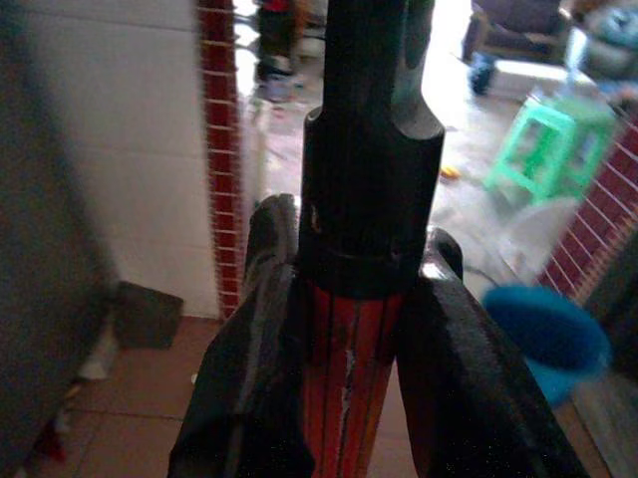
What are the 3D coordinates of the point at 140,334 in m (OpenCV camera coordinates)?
(-0.438, 0.235, 0.984)

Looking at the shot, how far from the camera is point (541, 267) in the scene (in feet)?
3.822

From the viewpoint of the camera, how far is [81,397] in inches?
34.52

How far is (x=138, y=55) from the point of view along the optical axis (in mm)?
680

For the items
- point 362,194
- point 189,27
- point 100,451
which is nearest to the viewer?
point 362,194

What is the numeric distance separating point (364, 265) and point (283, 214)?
36 mm

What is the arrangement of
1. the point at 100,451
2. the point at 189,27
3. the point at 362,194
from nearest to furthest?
the point at 362,194
the point at 189,27
the point at 100,451

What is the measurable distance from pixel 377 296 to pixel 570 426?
110.8cm

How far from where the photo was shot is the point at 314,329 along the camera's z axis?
0.268 ft

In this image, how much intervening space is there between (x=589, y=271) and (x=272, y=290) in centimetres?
110.3

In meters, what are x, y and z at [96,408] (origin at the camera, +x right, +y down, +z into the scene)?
(-0.480, 0.368, 0.866)

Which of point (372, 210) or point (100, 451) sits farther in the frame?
point (100, 451)

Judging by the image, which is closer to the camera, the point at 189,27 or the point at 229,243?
the point at 189,27

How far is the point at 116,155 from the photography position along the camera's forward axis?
0.816 meters

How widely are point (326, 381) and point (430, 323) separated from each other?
0.030 m

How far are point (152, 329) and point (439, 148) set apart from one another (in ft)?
3.445

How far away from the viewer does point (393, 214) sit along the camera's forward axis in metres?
0.065

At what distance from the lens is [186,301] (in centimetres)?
103.1

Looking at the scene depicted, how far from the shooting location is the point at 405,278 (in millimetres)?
73

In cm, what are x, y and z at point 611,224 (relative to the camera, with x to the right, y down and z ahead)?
(65.5, -2.9, 90.7)

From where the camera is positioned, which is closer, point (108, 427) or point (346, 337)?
point (346, 337)

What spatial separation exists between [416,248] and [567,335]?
3.398 ft

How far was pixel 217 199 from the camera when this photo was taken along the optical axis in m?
0.824
